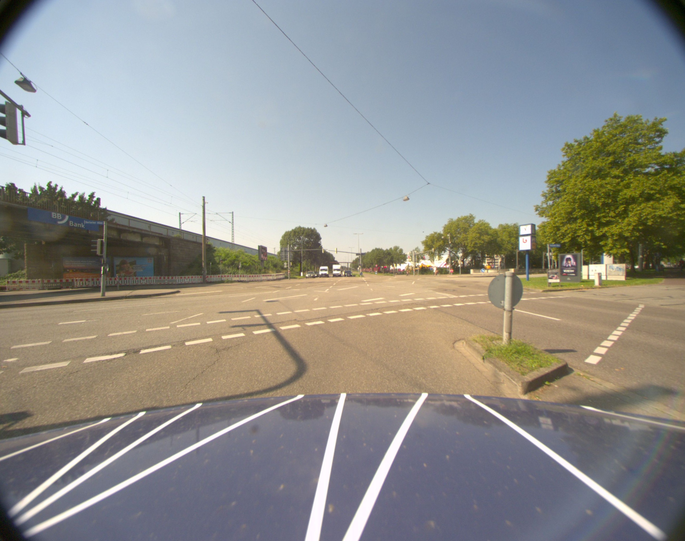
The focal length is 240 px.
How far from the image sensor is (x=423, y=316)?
819cm

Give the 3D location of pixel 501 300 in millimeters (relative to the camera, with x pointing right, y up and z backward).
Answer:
(2511, -437, -3829)

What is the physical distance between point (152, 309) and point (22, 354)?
5808mm

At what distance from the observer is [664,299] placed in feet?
36.7

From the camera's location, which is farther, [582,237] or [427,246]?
[427,246]

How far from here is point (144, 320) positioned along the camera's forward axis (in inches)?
325

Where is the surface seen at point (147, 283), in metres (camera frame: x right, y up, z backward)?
(-23.59, -1.22, -28.91)

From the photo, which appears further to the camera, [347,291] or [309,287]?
[309,287]

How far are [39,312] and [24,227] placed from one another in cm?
1813

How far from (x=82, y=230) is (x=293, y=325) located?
27062mm

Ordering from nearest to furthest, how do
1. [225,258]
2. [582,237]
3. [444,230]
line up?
1. [582,237]
2. [225,258]
3. [444,230]

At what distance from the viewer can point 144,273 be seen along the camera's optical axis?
1164 inches

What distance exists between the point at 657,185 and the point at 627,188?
3.07 metres

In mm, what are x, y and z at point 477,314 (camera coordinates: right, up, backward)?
(4697, -1460, -8439)

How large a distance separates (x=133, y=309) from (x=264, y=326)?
7923mm

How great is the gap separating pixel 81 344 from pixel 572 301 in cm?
1803

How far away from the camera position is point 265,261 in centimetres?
5374

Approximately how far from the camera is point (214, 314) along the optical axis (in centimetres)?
914

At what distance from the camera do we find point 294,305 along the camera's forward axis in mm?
10847

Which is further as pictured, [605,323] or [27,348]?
[605,323]

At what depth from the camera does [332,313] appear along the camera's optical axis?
870 cm

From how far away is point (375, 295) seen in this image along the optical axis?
46.0 feet

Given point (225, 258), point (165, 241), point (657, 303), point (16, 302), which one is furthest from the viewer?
point (225, 258)
